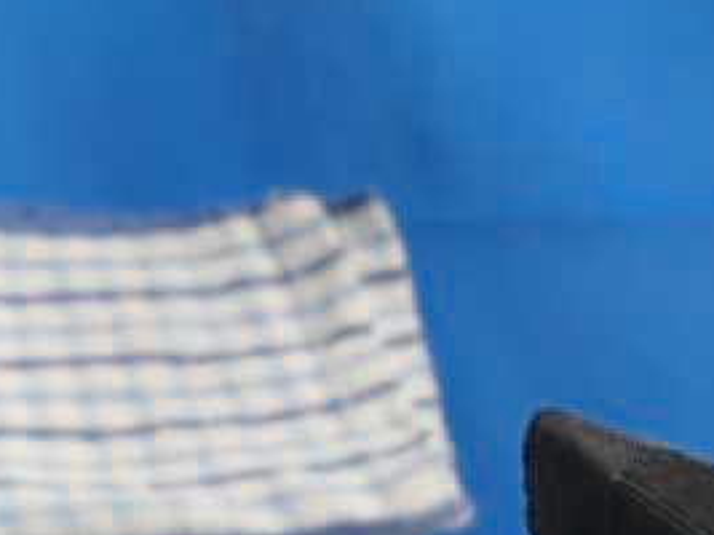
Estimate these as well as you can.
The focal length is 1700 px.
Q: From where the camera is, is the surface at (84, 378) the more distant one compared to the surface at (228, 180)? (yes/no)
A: no
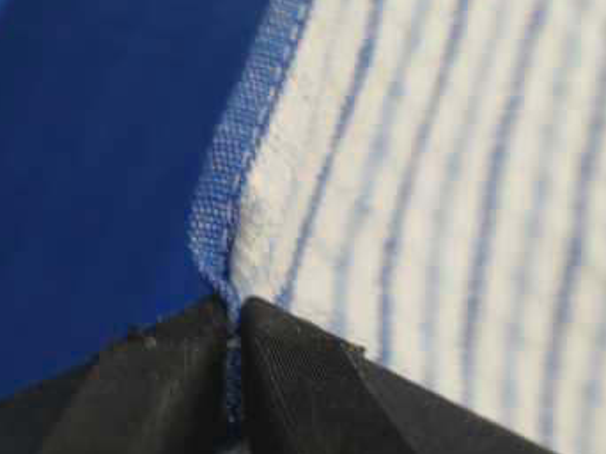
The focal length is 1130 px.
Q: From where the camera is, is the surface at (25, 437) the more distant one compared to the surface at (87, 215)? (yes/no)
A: no
